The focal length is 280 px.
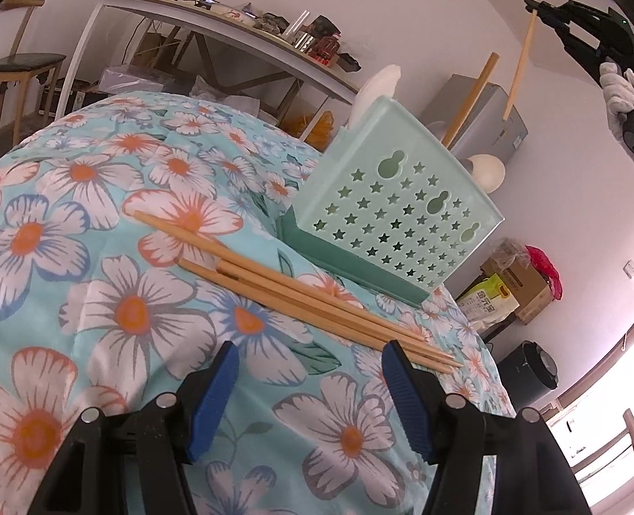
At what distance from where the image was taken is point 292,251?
176 millimetres

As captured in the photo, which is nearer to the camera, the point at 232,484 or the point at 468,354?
the point at 232,484

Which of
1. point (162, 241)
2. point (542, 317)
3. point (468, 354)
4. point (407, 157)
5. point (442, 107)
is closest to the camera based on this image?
point (162, 241)

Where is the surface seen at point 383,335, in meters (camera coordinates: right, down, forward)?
(0.049, 0.056, 0.190)

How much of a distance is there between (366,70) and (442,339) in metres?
2.16

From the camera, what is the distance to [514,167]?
1810 mm

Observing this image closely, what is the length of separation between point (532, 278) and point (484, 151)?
102.2cm

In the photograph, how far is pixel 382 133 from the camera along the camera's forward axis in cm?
17.0

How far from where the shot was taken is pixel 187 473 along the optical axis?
0.06 meters

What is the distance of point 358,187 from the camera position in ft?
0.64

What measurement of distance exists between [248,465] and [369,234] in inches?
7.31

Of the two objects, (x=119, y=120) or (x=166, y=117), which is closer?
(x=119, y=120)

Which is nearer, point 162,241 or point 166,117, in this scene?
point 162,241

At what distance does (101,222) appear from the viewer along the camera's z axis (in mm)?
107

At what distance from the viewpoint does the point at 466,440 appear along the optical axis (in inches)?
2.14

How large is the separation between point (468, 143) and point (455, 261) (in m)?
1.89

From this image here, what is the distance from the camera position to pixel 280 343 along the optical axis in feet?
0.43

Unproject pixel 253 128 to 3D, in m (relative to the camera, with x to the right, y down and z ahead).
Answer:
(-0.088, -0.187, 0.360)

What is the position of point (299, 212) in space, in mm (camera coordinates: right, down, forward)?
(-13, -36, 216)

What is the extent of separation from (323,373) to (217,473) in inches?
2.99

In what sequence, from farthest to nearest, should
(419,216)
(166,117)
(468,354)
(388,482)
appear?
(468,354) → (166,117) → (419,216) → (388,482)

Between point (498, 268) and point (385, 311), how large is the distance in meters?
1.60

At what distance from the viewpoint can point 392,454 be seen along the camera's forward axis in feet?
0.37
